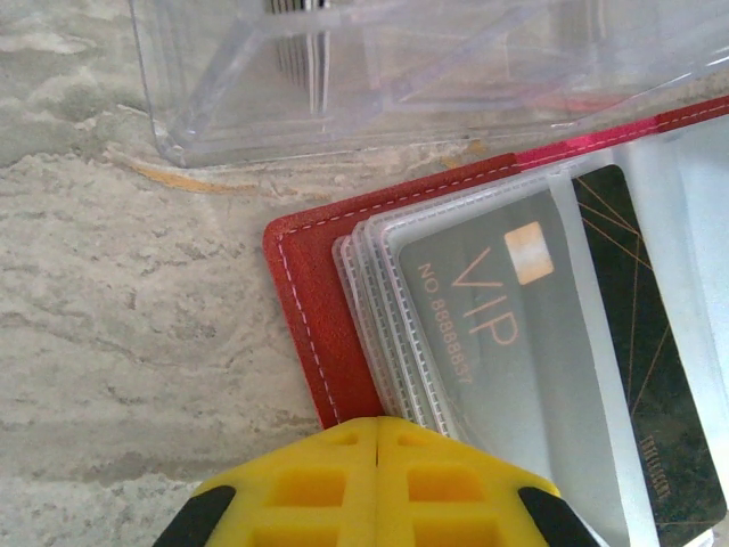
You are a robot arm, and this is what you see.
what is distance of pixel (122, 372) to the camera
[a] 2.0in [b] 3.3in
[b] 3.3in
Camera distance of pixel (558, 481)?
[a] 7.1in [b] 5.0in [c] 2.5in [d] 3.6in
[d] 3.6in
What distance separates pixel (207, 31) from the camera?
[a] 3.5in [b] 2.3in
[a] 3.5in
